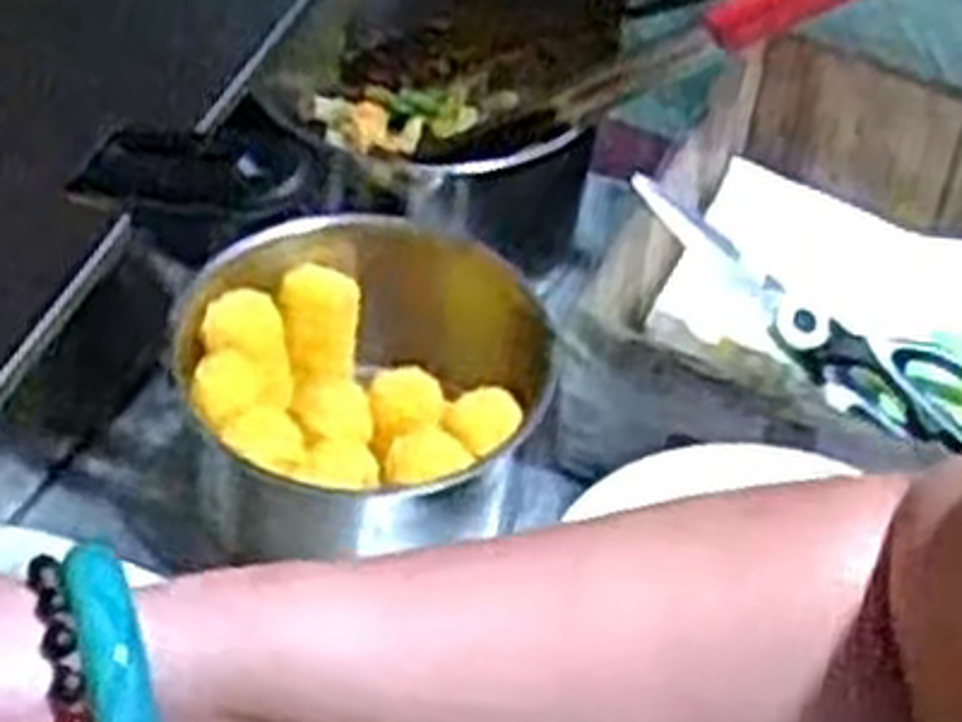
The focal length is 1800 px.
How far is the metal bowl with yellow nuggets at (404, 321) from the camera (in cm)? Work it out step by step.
Edge pixels: (168, 369), (554, 369)
True size: about 15.9 cm
Apparent size = 554 - 168 = 386 px
Depth = focal length * true size / apparent size = 1800 * 15.9 / 386 = 74.1 cm
